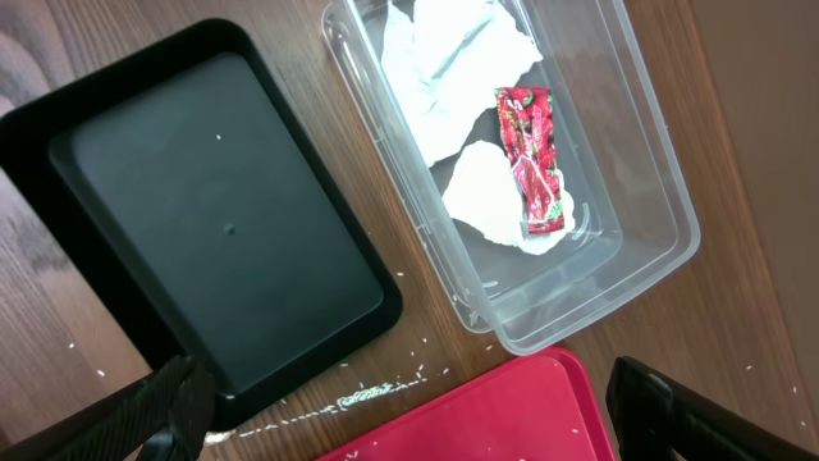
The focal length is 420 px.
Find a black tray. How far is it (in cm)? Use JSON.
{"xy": [211, 217], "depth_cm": 34.0}
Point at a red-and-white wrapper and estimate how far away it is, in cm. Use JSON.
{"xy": [530, 160], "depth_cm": 37.4}
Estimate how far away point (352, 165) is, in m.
0.364
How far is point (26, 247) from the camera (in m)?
0.315
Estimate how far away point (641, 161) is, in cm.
34.2
